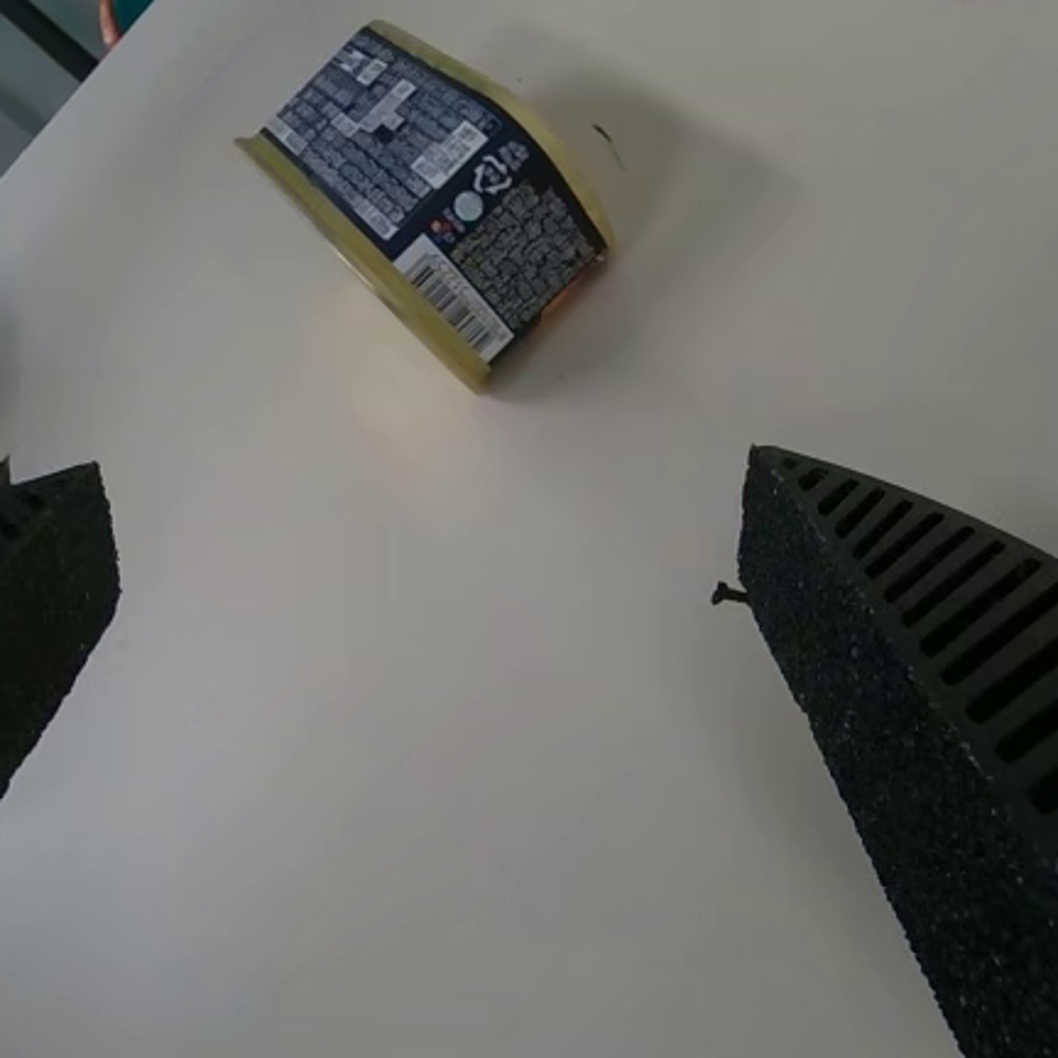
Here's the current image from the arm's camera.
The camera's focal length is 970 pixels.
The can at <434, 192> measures 2.0 inches across.
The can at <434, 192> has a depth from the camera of 8.1 inches.
